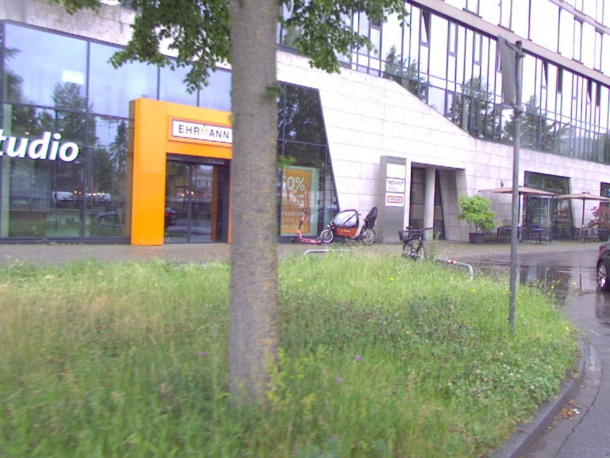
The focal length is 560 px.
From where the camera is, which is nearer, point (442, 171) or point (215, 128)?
point (215, 128)

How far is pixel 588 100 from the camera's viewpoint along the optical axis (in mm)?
34474

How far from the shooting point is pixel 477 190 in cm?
2690

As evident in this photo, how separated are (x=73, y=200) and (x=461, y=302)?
1163cm

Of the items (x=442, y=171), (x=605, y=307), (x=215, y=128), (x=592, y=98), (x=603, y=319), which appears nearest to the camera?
(x=603, y=319)

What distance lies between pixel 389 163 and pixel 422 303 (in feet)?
49.6

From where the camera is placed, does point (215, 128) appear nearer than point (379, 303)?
No

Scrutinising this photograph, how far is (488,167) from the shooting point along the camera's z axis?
89.9ft

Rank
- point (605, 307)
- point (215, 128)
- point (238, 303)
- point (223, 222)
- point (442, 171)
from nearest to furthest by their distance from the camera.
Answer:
point (238, 303) < point (605, 307) < point (215, 128) < point (223, 222) < point (442, 171)

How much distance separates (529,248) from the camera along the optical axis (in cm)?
2319

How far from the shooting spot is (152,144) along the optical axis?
1609cm

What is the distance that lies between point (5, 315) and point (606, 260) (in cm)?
1079

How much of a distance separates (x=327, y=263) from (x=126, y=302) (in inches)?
150

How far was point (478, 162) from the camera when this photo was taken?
88.0 ft

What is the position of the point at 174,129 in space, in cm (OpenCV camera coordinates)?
(-380, -279, 1647)

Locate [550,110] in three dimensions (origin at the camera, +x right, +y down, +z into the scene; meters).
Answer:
(14.13, -6.58, 31.39)

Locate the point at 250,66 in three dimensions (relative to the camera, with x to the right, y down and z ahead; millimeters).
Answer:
(-317, -920, 3285)

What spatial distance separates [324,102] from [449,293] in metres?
14.2

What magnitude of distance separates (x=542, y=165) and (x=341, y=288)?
2650cm

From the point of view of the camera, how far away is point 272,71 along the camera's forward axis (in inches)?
131

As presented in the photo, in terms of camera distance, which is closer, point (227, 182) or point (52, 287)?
point (52, 287)

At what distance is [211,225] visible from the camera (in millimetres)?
19061

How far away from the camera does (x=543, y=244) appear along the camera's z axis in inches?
1027
